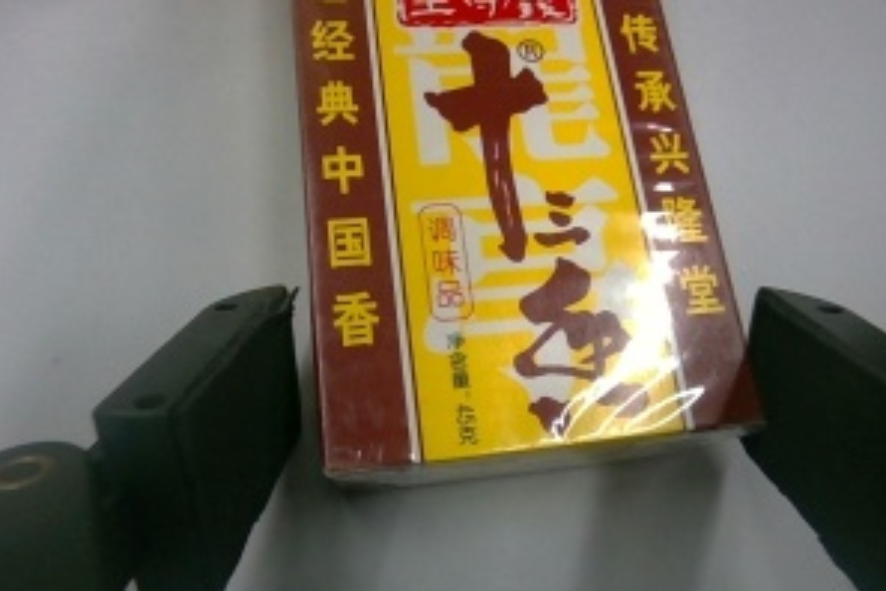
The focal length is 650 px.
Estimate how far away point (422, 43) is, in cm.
9.8
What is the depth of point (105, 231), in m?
0.11
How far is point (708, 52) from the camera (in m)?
0.14
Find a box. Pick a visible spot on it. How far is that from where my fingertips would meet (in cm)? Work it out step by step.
Where the fingertips would meet: pixel (508, 330), depth ≈ 10.8 cm
Box: pixel (529, 335), depth ≈ 8.7 cm
Forward = object depth - fingertip depth = 8.7 - 10.8 = -2.1 cm
Right of the fingertips ≈ 0.2 cm
Down from the fingertips ≈ 0.2 cm
Straight-line distance = √(forward² + right² + down²) = √((-2.1)² + 0.2² + 0.2²) = 2.1 cm
